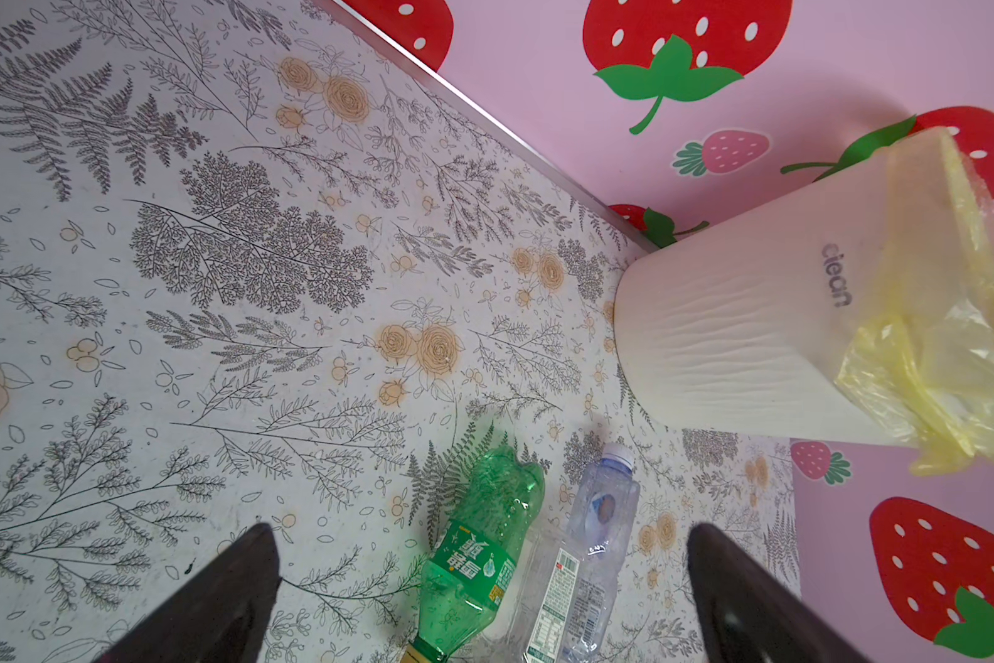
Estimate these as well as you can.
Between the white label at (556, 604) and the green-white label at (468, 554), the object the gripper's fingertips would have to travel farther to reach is the white label.
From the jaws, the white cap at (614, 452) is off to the right as seen in the photo.
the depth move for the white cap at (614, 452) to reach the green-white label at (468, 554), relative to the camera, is closer
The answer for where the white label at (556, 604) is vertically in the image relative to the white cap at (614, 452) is down.
